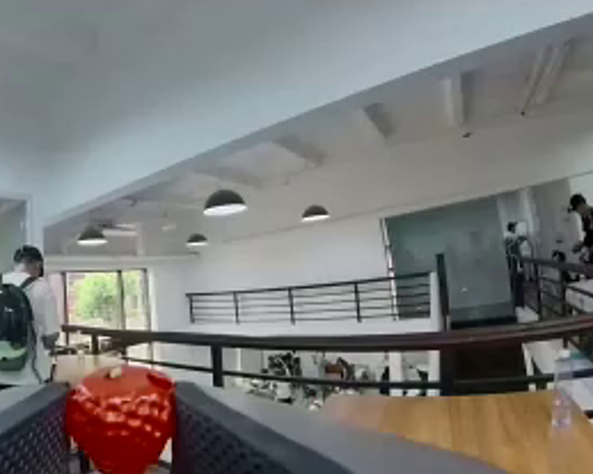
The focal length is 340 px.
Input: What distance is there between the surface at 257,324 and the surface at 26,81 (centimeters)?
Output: 554.2
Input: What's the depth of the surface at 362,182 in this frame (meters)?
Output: 6.169
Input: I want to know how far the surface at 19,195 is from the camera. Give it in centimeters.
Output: 219.1
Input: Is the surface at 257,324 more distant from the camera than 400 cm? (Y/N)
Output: Y.
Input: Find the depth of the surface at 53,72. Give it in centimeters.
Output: 223.1
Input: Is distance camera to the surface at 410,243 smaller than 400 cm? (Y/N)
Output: N.
